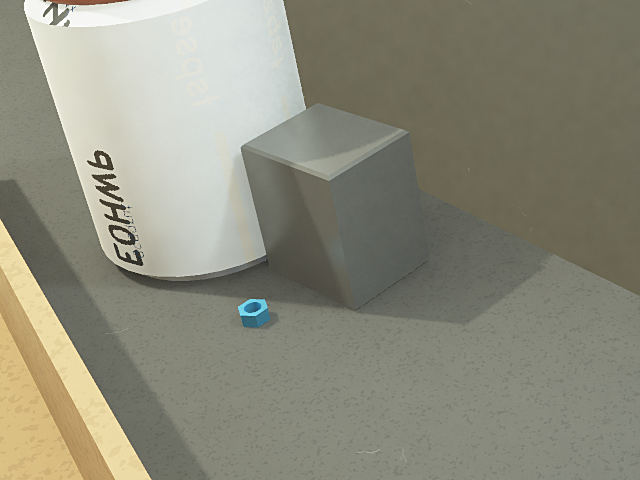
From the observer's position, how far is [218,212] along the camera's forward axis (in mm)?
430

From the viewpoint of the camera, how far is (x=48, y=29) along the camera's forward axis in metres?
0.406

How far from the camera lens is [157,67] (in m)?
0.400

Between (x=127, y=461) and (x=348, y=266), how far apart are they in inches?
6.51

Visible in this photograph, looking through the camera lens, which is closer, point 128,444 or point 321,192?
point 128,444

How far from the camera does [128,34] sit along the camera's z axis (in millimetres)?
394

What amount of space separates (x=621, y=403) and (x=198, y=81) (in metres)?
0.170

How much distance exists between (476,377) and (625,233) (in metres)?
0.313

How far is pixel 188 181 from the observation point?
0.422 metres

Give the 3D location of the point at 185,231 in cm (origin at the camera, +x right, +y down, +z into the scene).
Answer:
(-4.8, -0.3, 43.2)

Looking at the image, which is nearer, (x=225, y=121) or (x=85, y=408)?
(x=85, y=408)

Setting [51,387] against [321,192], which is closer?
[51,387]

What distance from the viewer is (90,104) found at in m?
0.413

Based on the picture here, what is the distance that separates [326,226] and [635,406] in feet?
0.377

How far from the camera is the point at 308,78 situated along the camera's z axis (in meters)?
0.878

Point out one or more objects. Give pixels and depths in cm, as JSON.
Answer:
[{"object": "block", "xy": [337, 203], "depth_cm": 39.3}]

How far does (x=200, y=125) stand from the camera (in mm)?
413

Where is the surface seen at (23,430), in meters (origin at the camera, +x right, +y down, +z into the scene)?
(-0.094, 0.060, 0.387)
